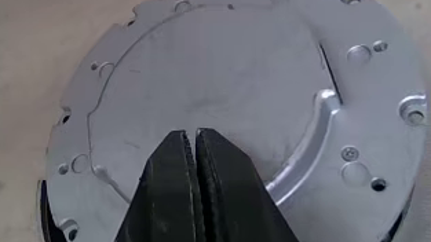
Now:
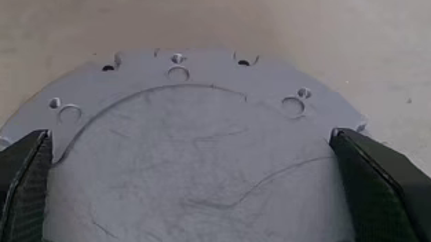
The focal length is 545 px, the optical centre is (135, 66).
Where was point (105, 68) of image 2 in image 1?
moved
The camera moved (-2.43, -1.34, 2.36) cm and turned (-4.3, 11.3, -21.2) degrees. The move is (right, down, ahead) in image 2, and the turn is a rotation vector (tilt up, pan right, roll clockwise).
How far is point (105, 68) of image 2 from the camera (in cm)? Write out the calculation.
Match in image 1: it moved, so can't triangulate
Estimated depth ~ 12.4 cm
